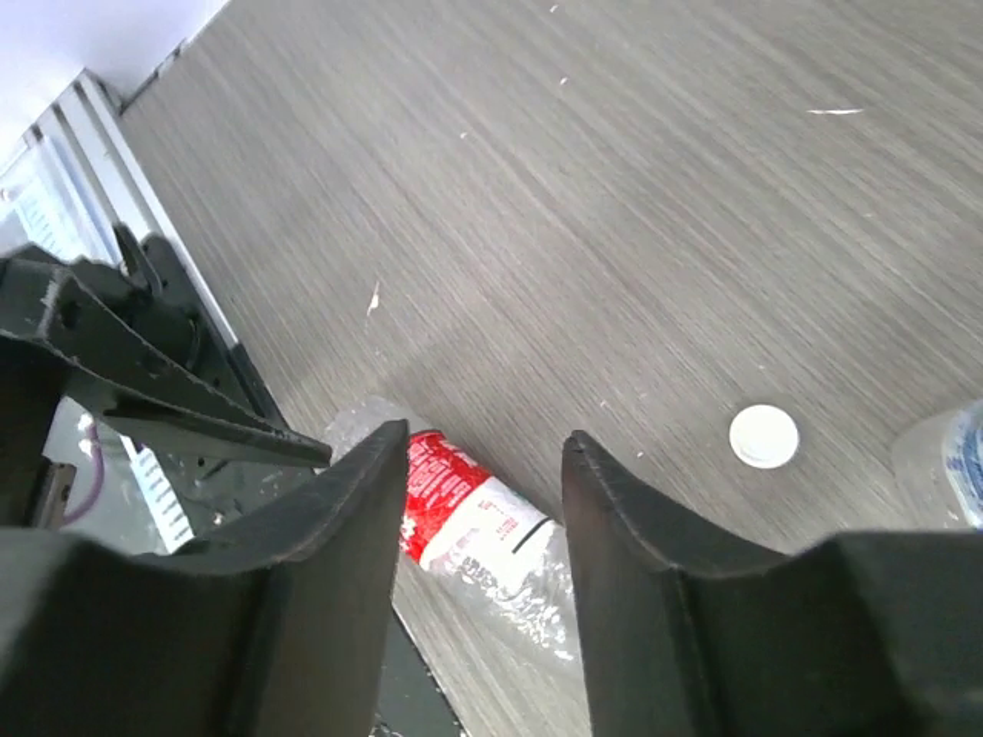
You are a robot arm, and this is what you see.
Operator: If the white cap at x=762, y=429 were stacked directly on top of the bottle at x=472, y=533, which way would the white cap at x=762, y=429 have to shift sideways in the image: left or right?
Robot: Left.
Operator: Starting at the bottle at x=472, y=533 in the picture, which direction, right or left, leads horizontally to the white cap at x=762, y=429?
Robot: Right.
